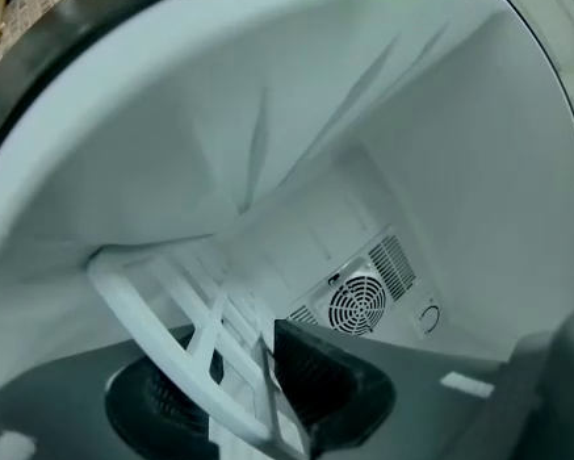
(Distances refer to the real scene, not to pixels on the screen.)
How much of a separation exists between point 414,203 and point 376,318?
0.17 metres

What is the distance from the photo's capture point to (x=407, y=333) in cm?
27.5

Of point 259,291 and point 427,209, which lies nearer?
point 259,291

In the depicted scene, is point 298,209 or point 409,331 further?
point 409,331

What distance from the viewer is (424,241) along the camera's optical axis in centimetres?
27.5

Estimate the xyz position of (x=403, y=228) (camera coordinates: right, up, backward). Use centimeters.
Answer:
(16.3, 0.2, -26.7)

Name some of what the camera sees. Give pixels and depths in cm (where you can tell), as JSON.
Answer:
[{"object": "shelf", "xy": [149, 326]}, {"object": "round fan grille", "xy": [357, 305], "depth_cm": 24.4}]

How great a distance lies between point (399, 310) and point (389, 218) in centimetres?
13.4

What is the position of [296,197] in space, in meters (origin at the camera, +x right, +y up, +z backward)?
(0.011, 0.038, -0.234)

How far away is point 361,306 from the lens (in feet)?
0.80

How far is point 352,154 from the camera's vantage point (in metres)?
0.25

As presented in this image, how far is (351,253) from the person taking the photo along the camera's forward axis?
0.819 feet

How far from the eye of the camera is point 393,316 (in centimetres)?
26.7

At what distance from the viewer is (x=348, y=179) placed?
0.812 feet

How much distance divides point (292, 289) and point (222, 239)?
10.3cm

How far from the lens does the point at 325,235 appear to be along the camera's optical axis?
0.24 meters

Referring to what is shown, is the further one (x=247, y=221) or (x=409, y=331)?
(x=409, y=331)

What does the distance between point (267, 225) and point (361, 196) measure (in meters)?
0.13
